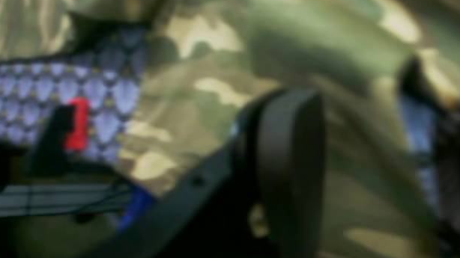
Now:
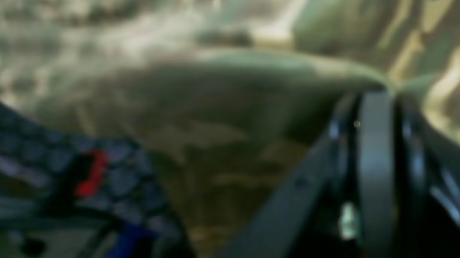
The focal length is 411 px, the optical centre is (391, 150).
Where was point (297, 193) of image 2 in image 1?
on the gripper
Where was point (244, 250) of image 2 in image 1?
on the gripper
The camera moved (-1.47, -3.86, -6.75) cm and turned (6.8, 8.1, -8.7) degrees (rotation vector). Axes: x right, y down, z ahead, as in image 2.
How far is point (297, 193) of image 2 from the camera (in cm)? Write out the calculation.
Match in image 1: it moves with the camera, so can't triangulate
Depth ≈ 8.1 cm
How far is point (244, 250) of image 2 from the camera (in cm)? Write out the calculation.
Match in image 1: it moves with the camera, so can't triangulate
Depth ≈ 6.7 cm
